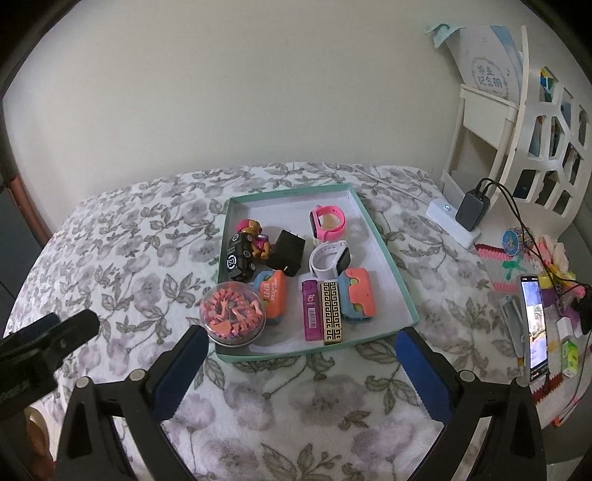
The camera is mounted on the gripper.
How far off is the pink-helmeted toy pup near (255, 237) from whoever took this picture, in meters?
0.327 meters

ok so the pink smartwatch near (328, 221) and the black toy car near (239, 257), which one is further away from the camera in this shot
The pink smartwatch

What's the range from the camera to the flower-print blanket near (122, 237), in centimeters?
39.8 centimeters

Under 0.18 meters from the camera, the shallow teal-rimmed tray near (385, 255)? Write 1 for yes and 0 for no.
0

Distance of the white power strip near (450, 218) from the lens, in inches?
13.8 inches

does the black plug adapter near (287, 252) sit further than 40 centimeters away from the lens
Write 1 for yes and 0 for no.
0

